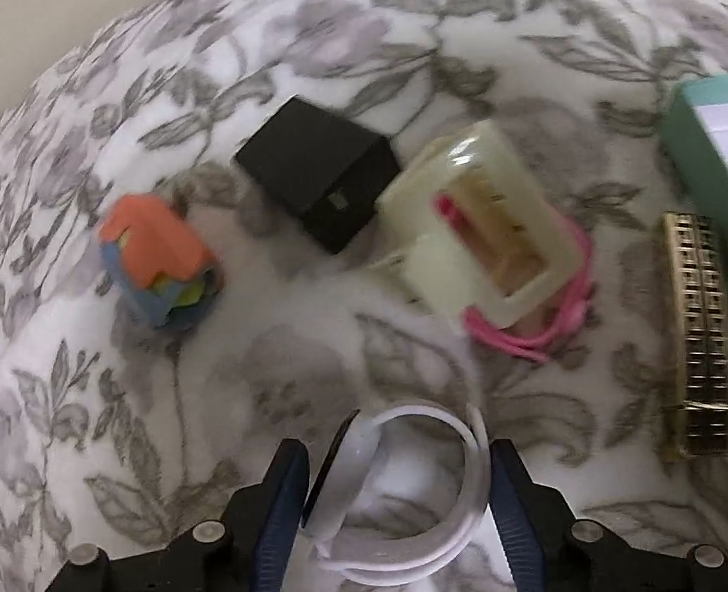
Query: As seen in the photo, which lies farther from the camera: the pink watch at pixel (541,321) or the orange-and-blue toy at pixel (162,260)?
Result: Comparing the pink watch at pixel (541,321) with the orange-and-blue toy at pixel (162,260), the object at greater depth is the orange-and-blue toy.
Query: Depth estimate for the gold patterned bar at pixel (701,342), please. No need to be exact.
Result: From where the picture was taken, the gold patterned bar at pixel (701,342) is about 4in away.
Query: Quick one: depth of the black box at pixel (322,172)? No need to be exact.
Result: The range from the camera to the black box at pixel (322,172) is 5in.
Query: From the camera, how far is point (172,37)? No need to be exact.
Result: From where the picture was taken, point (172,37) is about 10in away.
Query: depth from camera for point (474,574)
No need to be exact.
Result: The depth of point (474,574) is 4in.
